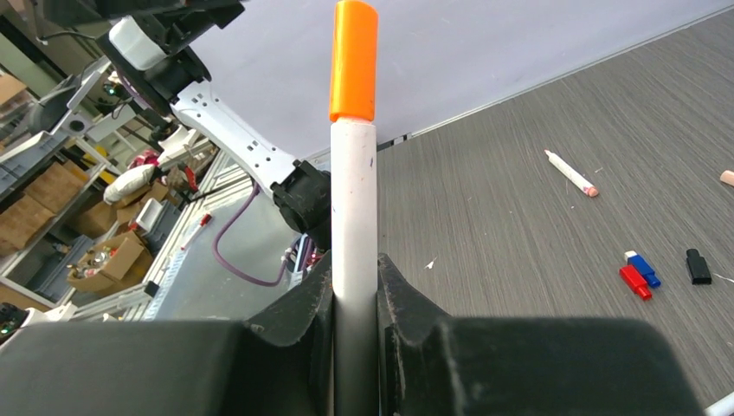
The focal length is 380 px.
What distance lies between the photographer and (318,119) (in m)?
0.819

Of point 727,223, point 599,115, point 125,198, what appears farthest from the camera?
point 125,198

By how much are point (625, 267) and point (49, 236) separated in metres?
4.425

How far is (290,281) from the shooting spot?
2.016 ft

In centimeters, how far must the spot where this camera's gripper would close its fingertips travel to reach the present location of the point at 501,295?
32.6

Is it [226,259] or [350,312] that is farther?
[226,259]

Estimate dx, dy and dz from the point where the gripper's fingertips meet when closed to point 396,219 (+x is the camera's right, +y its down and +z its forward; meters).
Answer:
(0.058, -0.007, 0.449)

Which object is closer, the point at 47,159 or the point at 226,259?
the point at 226,259

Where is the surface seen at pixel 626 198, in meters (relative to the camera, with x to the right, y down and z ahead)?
(0.304, -0.016, 0.426)

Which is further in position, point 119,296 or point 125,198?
point 125,198

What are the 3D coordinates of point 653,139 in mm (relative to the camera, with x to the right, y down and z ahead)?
(365, -92, 463)

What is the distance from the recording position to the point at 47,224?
10.779 ft

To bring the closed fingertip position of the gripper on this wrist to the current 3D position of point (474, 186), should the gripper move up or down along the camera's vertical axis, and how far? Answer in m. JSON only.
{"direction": "up", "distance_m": 0.057}

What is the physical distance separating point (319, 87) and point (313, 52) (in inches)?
2.86

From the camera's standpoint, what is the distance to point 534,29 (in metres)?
0.662

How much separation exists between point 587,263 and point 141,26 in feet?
1.626

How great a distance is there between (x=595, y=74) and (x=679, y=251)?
1.194 ft

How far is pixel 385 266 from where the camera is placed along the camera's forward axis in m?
0.122

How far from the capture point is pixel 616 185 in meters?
0.444

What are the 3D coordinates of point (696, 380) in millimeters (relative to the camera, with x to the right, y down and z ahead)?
(263, 132, 292)

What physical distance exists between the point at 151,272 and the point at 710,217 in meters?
1.001

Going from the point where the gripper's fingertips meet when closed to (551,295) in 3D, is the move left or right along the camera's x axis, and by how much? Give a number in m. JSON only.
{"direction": "right", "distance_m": 0.203}

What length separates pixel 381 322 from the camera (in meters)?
0.085

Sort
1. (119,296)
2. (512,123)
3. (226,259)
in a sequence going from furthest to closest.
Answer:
(119,296) > (226,259) > (512,123)

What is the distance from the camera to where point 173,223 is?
3.183 m

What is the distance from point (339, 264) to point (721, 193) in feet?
1.538

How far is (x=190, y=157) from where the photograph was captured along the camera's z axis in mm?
1383
